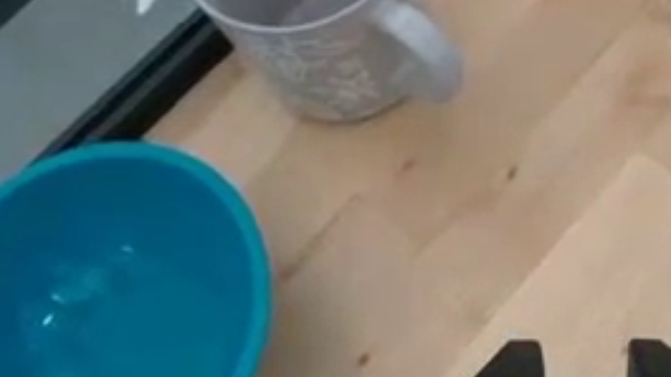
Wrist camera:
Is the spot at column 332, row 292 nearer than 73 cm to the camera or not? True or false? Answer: True.
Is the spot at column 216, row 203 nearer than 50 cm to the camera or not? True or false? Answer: True.
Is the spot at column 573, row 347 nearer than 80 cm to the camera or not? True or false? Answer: True.
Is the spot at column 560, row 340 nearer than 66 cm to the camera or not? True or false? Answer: True.
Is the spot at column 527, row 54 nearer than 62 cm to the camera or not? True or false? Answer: True.
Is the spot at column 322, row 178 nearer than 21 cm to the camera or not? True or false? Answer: False.
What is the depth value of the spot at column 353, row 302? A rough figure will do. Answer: Around 39 cm.
